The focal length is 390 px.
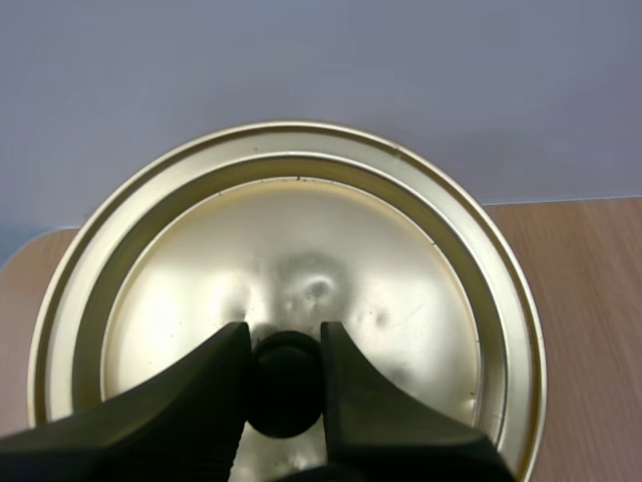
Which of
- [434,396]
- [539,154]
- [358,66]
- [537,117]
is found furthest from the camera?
[539,154]

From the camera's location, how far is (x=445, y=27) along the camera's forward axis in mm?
149

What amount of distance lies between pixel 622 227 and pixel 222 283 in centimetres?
24.2

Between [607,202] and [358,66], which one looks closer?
[358,66]

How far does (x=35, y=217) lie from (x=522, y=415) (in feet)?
1.109

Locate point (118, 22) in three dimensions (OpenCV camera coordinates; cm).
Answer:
(-8.1, -8.4, 14.9)

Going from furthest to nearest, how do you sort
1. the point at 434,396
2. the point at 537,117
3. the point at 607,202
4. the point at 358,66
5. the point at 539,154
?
the point at 607,202
the point at 539,154
the point at 537,117
the point at 358,66
the point at 434,396

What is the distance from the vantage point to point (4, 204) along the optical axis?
0.275 metres

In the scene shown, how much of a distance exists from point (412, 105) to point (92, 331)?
0.547 ft

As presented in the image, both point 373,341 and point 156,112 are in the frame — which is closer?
point 373,341

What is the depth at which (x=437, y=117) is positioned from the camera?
0.635 ft

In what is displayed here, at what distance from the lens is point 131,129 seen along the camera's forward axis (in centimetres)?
20.4

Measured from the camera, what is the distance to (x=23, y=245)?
32.4 centimetres

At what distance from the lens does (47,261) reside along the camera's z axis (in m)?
0.297

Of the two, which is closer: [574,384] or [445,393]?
[445,393]

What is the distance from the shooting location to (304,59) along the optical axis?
16.3 centimetres

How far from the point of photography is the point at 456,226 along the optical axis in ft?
0.474

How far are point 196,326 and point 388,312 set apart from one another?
73 millimetres

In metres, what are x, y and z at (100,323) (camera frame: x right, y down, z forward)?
(-0.085, 0.031, 0.145)

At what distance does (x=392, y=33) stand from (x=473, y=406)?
0.144m

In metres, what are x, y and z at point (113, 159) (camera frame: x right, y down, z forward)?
(-0.125, -0.047, 0.226)

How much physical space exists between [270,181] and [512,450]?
12.8 centimetres

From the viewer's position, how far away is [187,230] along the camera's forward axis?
15.5 cm
